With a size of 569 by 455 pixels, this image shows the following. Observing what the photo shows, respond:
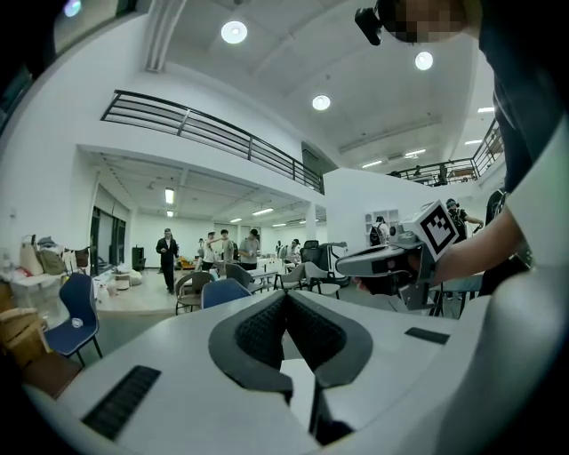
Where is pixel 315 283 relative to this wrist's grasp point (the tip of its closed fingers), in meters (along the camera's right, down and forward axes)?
(0.509, 0.951, 2.059)

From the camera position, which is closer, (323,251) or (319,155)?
(323,251)

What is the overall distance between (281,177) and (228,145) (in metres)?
1.688

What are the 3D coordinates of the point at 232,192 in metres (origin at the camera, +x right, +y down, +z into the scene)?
(-1.706, -1.047, 4.171)

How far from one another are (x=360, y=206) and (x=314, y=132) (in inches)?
163.27

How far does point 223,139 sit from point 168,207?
453.3 centimetres

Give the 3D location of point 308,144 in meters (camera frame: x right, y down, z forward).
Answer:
(1.086, -3.626, 5.532)

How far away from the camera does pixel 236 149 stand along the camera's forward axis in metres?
3.036

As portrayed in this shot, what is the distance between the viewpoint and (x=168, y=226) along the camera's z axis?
19.349 ft

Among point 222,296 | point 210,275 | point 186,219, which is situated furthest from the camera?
point 186,219

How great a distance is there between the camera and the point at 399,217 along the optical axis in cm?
341.0

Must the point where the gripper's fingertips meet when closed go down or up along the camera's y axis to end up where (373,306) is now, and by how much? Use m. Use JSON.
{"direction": "down", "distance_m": 1.510}

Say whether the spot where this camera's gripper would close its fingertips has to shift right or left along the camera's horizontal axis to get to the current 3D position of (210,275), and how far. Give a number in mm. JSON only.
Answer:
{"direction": "left", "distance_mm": 1202}

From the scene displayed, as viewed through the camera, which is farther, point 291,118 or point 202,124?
point 291,118

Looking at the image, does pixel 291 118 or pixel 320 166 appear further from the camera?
pixel 320 166

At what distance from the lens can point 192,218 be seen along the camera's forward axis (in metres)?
6.853

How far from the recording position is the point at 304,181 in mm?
5033

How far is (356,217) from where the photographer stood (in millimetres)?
4397

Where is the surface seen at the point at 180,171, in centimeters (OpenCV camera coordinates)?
(-254.1, -128.6, 269.9)

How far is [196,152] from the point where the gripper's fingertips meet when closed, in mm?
3079

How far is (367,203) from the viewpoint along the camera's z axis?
4159 mm

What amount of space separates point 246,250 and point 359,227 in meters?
3.696

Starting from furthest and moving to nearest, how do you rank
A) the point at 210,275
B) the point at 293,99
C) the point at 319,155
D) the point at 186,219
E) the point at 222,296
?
1. the point at 319,155
2. the point at 186,219
3. the point at 293,99
4. the point at 210,275
5. the point at 222,296

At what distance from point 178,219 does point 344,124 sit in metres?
10.245

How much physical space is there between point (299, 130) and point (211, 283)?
231.81 inches

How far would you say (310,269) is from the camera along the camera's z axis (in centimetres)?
230.8

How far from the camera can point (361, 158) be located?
326.81 inches
